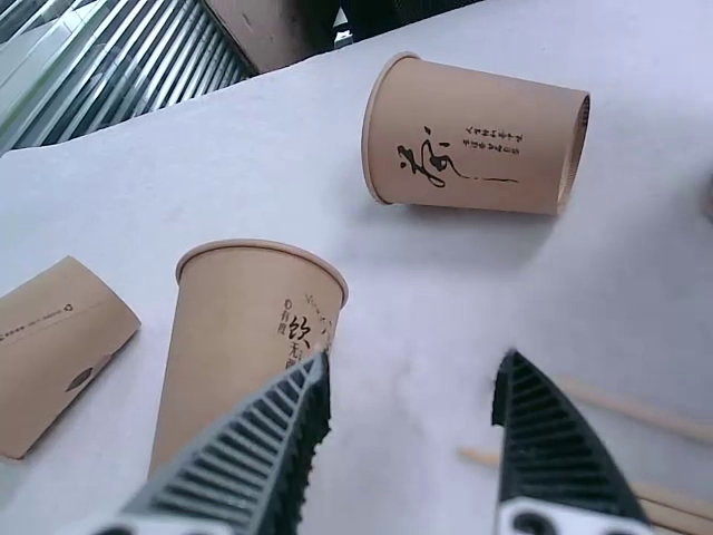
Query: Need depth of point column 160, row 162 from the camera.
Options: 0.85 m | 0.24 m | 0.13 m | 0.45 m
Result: 0.45 m
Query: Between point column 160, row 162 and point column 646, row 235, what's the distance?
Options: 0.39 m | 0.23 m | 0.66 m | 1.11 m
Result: 0.39 m
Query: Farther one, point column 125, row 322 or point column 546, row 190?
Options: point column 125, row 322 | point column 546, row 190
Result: point column 125, row 322
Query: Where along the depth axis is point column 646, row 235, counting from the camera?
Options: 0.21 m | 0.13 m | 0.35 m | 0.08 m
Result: 0.21 m
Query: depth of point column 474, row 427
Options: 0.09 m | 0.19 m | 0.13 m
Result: 0.19 m
